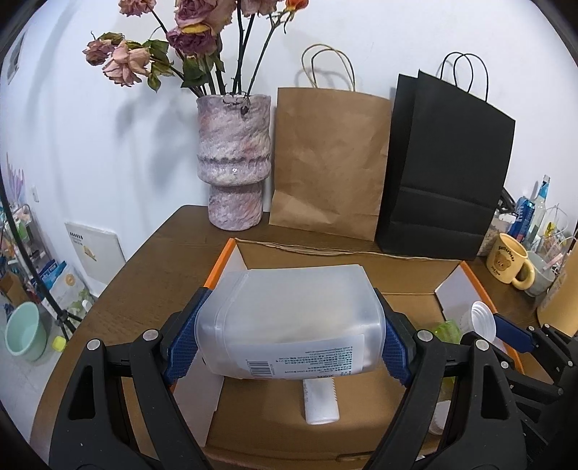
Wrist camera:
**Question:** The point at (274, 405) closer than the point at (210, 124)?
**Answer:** yes

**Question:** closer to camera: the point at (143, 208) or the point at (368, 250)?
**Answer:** the point at (368, 250)

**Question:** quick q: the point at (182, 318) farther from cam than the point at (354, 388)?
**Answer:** no

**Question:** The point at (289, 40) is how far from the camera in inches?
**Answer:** 12.0 inches

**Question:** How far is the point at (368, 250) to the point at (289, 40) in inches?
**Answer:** 16.7 inches

